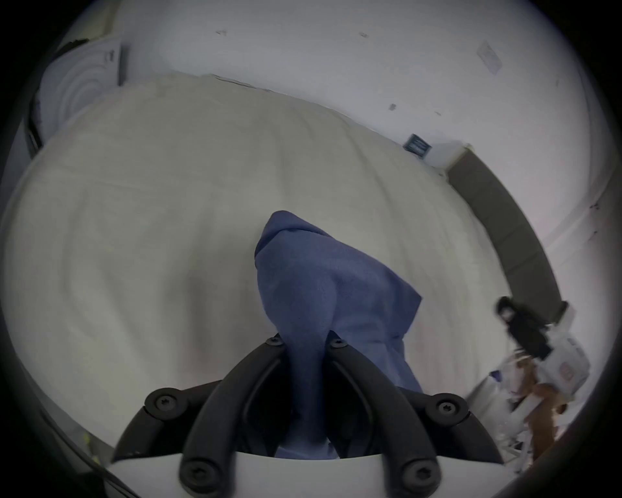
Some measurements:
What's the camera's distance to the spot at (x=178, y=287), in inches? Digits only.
6.2
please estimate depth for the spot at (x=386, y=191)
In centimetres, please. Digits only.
43.5
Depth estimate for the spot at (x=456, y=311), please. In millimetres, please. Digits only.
329
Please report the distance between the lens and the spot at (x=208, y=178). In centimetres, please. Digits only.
23.9
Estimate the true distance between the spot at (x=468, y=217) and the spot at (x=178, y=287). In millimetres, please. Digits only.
1104
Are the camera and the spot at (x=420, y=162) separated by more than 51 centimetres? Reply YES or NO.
YES
